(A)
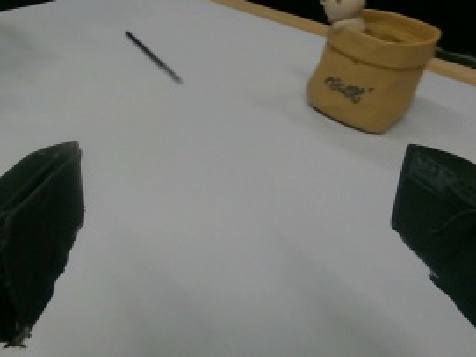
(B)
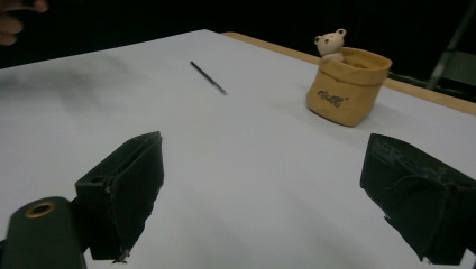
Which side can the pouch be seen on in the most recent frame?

right

